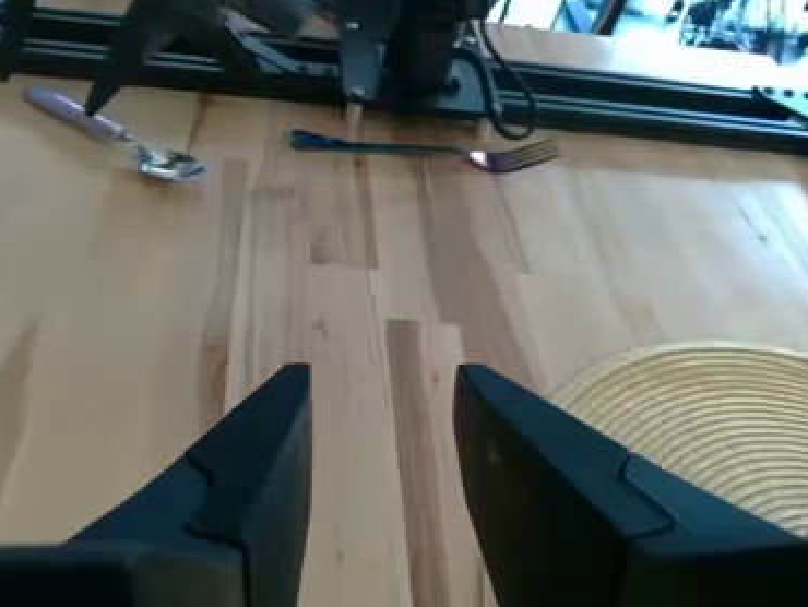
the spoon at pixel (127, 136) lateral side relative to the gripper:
Left.
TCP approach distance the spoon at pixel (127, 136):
16.3 inches.
